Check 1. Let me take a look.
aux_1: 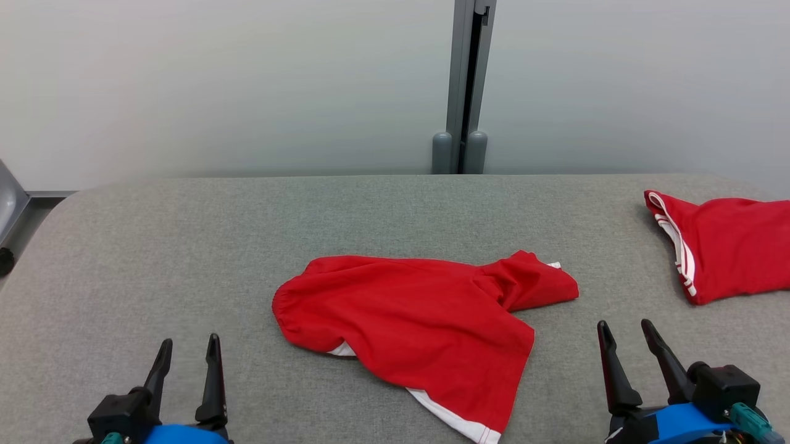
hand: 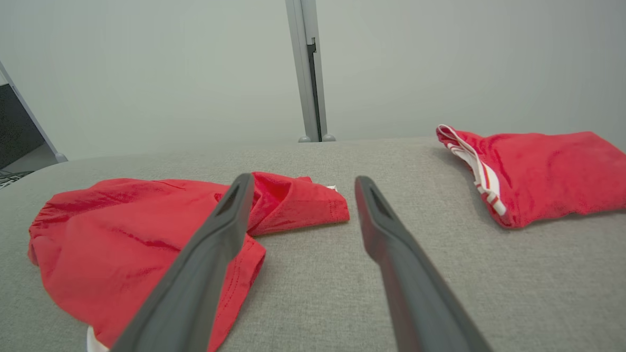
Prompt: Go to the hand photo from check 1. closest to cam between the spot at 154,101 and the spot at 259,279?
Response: spot at 259,279

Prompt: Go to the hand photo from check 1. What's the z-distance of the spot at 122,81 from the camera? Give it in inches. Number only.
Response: 29.2

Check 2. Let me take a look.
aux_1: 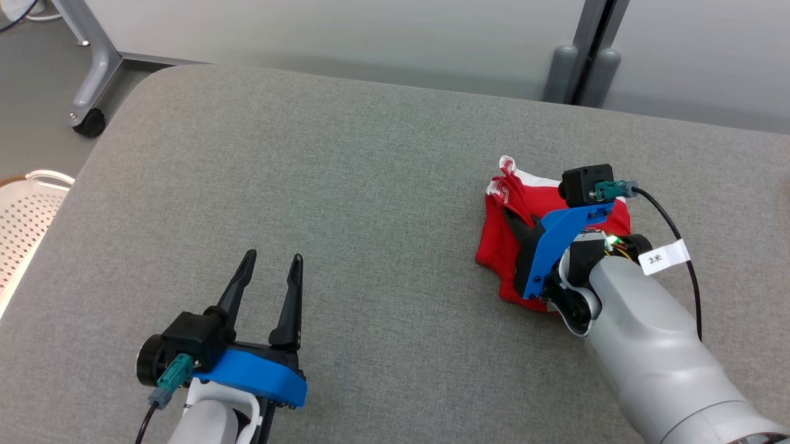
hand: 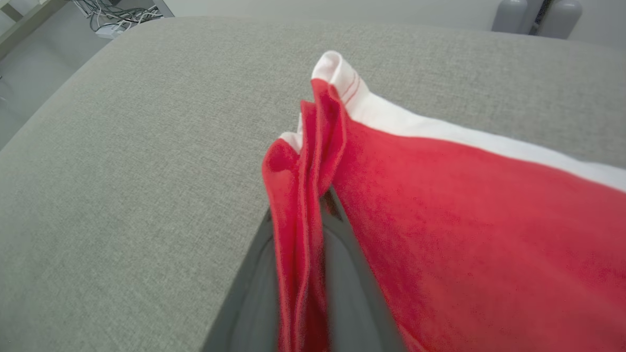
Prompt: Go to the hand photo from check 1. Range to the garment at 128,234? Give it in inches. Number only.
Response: 9.3

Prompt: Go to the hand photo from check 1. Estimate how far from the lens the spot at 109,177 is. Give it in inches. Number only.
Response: 16.8

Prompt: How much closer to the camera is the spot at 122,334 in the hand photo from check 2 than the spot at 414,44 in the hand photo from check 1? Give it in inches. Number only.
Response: 17.1

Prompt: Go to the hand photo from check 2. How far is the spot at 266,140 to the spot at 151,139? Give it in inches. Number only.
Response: 4.5

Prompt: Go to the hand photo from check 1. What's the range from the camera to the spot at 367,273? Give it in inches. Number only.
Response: 8.5

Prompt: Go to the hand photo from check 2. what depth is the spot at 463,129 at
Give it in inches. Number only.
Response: 6.3

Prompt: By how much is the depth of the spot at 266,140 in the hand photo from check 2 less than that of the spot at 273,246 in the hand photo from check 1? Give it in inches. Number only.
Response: 2.2

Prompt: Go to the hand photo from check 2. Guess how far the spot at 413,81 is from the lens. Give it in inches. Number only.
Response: 7.7

